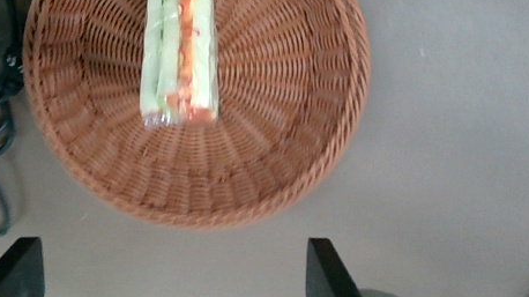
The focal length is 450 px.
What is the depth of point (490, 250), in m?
0.472
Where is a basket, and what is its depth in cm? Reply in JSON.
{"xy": [302, 108], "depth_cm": 42.6}
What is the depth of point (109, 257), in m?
0.500
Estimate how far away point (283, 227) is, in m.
0.476
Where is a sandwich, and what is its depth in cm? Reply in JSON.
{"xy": [181, 43], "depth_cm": 32.8}
